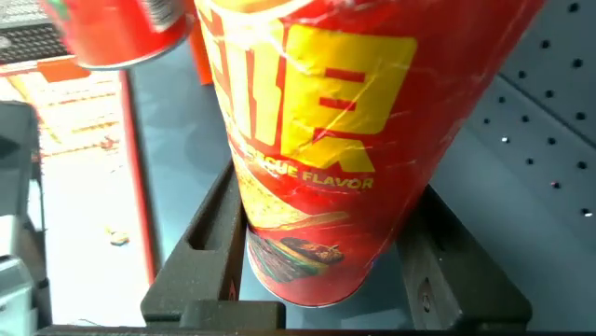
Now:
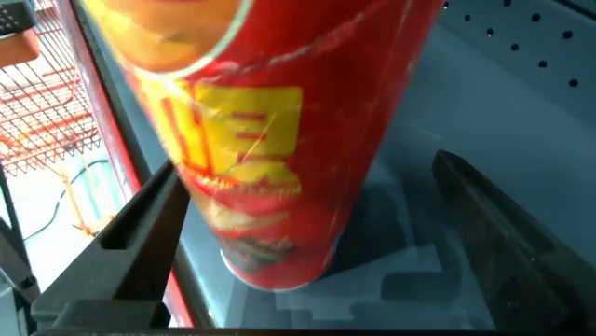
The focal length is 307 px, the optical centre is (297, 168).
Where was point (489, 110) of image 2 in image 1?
[494, 219]
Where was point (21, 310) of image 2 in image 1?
[35, 309]
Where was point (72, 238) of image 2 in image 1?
[91, 227]
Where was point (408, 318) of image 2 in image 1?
out of view
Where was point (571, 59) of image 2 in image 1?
[581, 189]
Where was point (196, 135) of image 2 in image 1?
moved
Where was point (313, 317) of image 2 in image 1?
out of view
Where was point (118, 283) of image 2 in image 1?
on the gripper
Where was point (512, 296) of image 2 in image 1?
on the gripper
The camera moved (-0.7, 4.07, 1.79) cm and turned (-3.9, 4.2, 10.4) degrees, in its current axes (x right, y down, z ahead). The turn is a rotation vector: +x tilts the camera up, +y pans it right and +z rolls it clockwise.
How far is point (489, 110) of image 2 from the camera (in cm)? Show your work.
In image 1: (494, 219)
Lens distortion: small
Corrected for the turn = (494, 219) rotated by (3.9, -4.2, -10.4) degrees = (467, 164)
Shift in y = 164 - 110 = 54 px
Pixels from centre = 164 - 168 = -4 px
Depth = (focal length * move down - pixels from centre * move ahead) / shift = (307 * 4.07 - (-4) * 1.79) / 54 = (1249.49 - (-7.16)) / 54 = 1256.65 / 54 = 23.3 cm
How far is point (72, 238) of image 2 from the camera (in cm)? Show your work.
In image 1: (91, 227)
Lens distortion: small
Corrected for the turn = (91, 227) rotated by (3.9, -4.2, -10.4) degrees = (73, 248)
Shift in y = 248 - 238 = 10 px
Pixels from centre = 248 - 168 = 80 px
Depth = (focal length * move down - pixels from centre * move ahead) / shift = (307 * 4.07 - 80 * 1.79) / 10 = (1249.49 - 143.2) / 10 = 1106.29 / 10 = 110.6 cm
